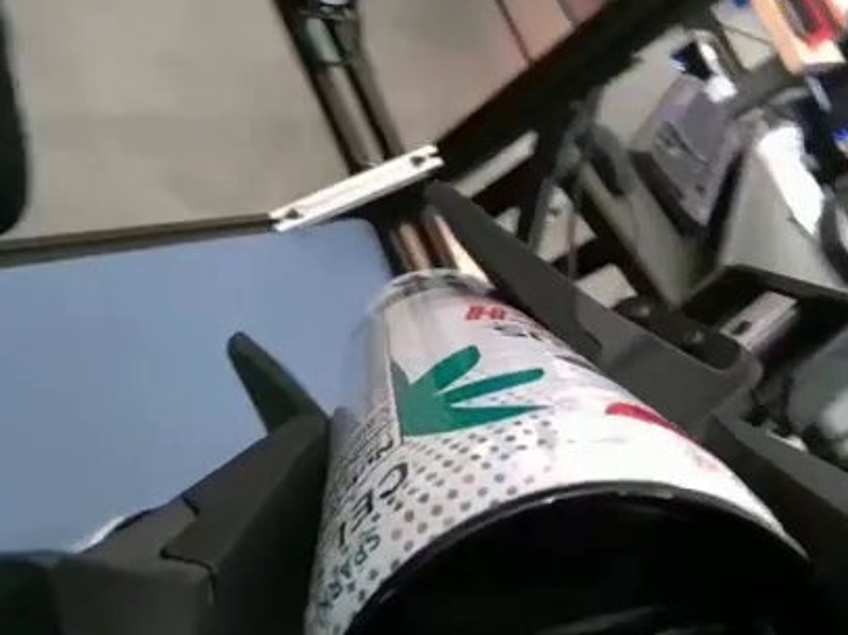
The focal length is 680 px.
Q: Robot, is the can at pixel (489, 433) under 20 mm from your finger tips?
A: no
